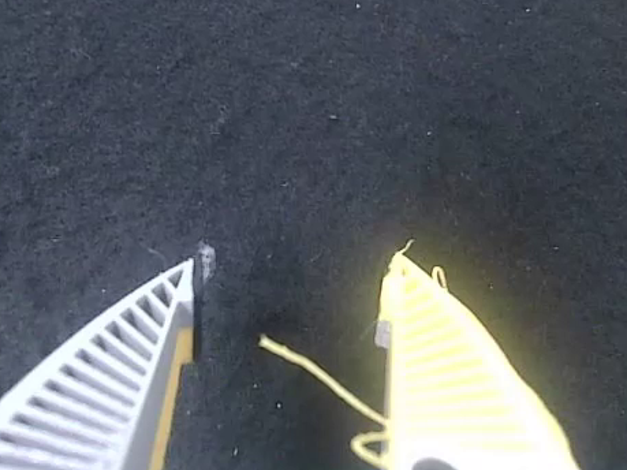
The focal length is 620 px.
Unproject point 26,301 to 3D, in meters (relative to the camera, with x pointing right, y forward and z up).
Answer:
(-0.074, 0.158, -0.017)

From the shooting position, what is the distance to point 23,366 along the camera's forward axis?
153 mm

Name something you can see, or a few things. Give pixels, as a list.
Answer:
- loose yellow thread [321, 377]

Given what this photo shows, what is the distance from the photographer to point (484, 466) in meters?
0.079

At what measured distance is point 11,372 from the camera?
15.2cm

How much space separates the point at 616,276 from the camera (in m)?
0.165

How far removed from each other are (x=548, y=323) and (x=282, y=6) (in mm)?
123

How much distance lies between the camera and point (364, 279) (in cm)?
16.4

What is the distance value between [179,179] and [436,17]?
9.7 centimetres

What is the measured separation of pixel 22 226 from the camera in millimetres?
165

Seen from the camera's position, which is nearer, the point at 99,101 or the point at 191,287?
the point at 191,287

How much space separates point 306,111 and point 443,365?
0.101 m

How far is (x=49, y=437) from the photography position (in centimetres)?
7.7

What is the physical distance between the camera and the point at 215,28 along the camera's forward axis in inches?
7.58

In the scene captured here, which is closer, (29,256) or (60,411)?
(60,411)

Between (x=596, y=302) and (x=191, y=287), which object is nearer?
(x=191, y=287)

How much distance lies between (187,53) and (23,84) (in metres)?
0.051

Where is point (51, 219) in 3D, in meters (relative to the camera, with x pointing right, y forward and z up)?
(-0.072, 0.166, 0.004)
